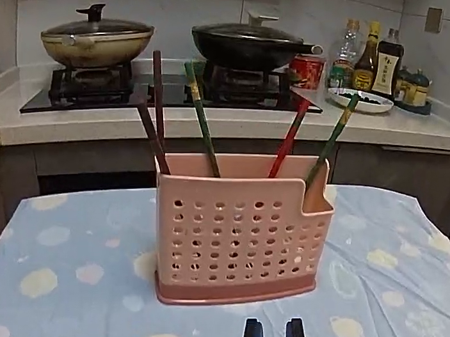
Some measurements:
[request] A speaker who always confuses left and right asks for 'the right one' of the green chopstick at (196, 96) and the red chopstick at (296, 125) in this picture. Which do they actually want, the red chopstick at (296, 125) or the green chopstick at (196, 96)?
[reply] the green chopstick
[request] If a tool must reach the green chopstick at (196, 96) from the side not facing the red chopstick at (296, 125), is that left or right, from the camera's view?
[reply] left
